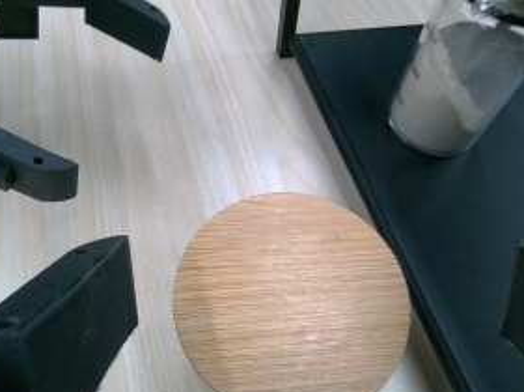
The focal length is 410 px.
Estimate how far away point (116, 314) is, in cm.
8.8
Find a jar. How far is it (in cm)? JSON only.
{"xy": [487, 38], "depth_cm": 27.5}
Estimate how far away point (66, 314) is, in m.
0.069
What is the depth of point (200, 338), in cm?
18.6
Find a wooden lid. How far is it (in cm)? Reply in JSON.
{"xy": [295, 307], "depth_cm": 19.8}
